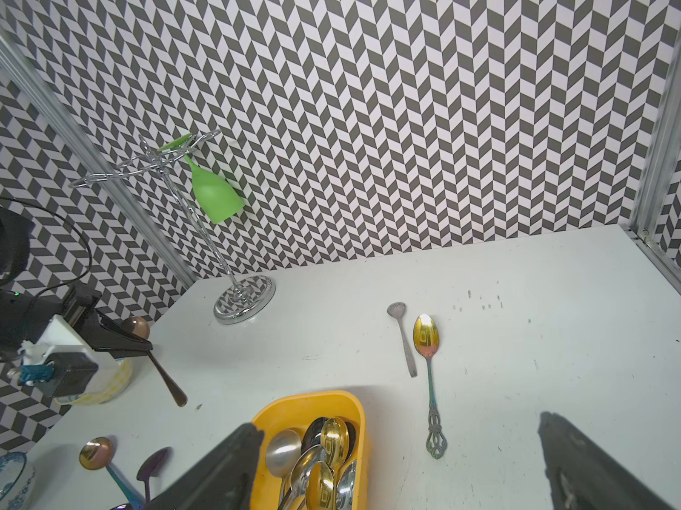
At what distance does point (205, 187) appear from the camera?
68.0 centimetres

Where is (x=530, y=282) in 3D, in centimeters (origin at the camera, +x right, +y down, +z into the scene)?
(35.2, 4.8, 47.8)

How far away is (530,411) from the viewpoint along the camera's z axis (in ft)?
1.05

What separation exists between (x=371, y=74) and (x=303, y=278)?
1.442ft

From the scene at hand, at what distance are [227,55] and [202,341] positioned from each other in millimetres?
526

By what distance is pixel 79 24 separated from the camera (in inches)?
24.51

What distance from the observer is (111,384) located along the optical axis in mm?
603

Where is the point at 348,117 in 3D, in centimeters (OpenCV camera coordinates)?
(2.2, -25.0, 57.0)

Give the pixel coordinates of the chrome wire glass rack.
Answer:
(243, 305)

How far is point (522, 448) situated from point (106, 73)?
938 mm

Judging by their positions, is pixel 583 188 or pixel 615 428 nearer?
pixel 615 428

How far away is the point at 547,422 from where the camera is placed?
0.08 meters

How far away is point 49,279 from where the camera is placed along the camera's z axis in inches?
28.14

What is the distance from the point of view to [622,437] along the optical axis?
0.27 meters

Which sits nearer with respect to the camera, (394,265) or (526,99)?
(526,99)

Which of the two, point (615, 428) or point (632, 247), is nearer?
point (615, 428)

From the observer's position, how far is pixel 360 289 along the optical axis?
619mm

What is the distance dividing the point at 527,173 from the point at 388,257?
13.07 inches
